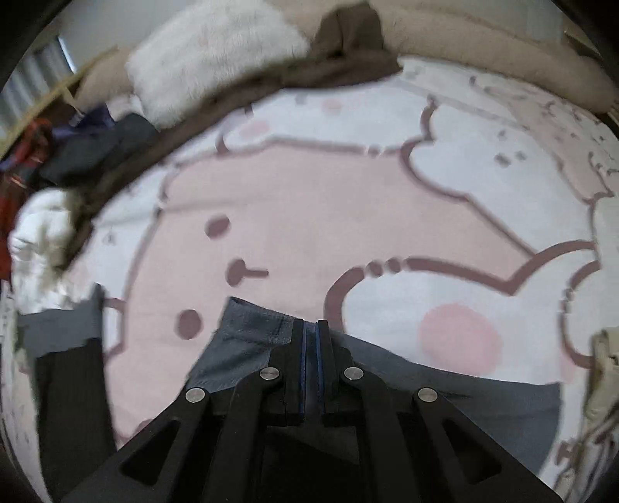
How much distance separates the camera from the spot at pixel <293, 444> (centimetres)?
11.4 centimetres from the camera.
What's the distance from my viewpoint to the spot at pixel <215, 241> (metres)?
Roughly 0.206 metres from the viewpoint.
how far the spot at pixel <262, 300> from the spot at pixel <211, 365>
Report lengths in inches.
I get 2.5 inches.
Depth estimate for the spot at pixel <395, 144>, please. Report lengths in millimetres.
Estimated at 236 millimetres.
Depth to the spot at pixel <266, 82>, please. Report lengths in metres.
I'd say 0.348 metres.
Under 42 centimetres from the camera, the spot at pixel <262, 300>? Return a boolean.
True
